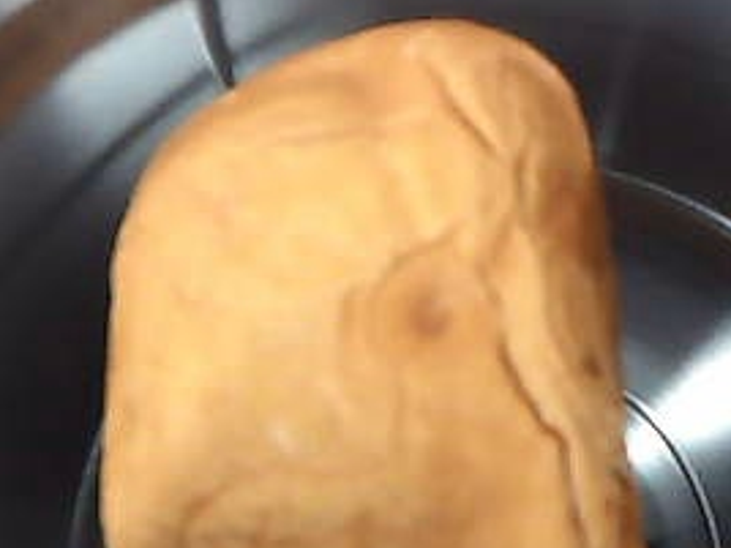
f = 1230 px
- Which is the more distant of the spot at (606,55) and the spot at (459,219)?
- the spot at (606,55)
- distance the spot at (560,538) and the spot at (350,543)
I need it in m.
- approx. 0.016 metres
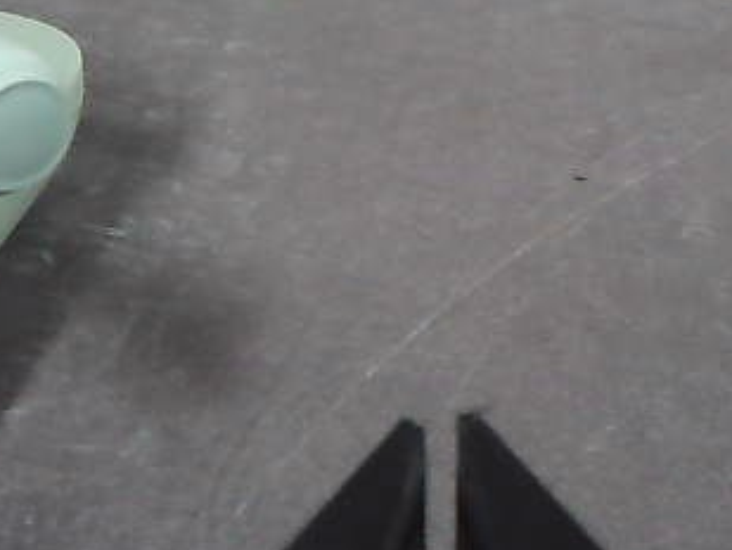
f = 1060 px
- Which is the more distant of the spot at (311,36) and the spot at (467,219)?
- the spot at (311,36)
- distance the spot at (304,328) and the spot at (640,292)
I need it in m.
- approx. 0.126 metres
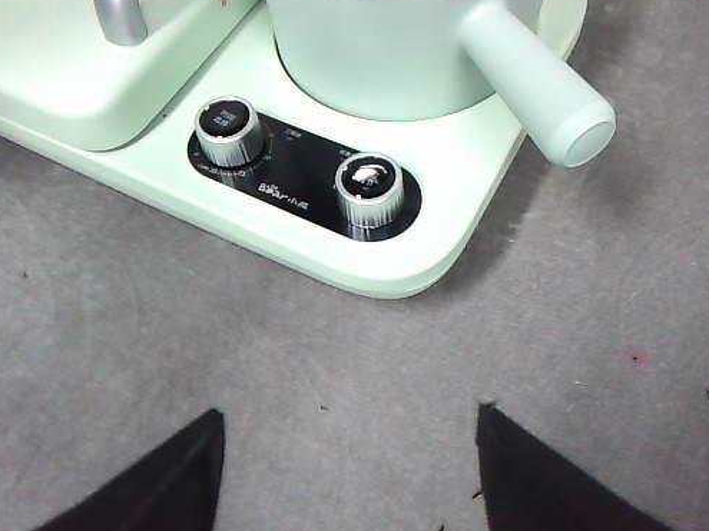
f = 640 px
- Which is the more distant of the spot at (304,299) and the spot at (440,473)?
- the spot at (304,299)
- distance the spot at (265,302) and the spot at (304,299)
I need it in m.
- approx. 0.022 metres
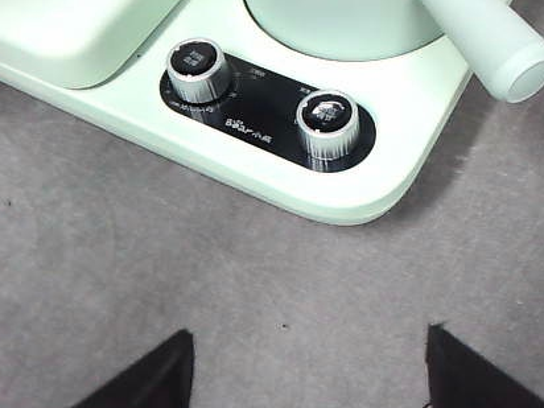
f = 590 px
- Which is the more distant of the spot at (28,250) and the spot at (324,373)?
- the spot at (28,250)
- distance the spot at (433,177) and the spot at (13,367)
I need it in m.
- approx. 0.268 metres
